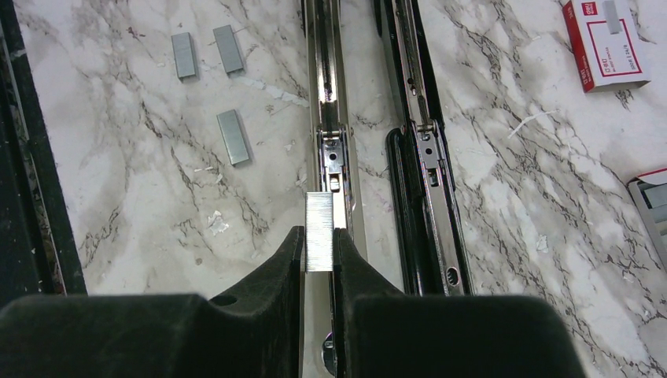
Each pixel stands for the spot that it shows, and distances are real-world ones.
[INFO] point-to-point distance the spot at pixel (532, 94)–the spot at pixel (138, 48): 11.0 inches
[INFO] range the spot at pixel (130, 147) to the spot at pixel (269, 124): 3.7 inches
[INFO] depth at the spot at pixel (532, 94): 9.2 inches
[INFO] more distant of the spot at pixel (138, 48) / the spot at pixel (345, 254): the spot at pixel (138, 48)
